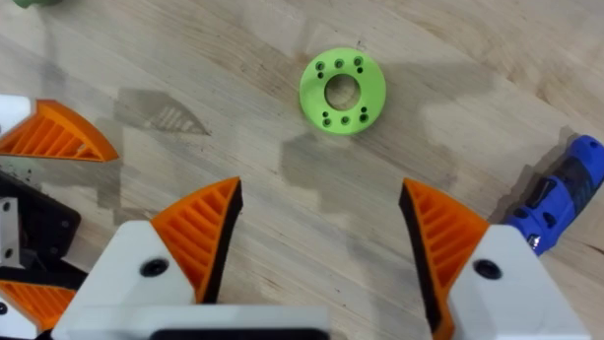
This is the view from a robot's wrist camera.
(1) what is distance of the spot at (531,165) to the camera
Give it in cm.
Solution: 39.0 centimetres.
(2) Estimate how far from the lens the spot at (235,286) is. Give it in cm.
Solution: 45.6 centimetres.
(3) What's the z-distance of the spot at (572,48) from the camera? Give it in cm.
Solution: 35.8 centimetres.
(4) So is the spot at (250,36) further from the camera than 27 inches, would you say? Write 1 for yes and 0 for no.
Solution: 0
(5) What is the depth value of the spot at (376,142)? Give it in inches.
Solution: 15.7 inches.
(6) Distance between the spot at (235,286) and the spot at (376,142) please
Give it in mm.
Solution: 249 millimetres.
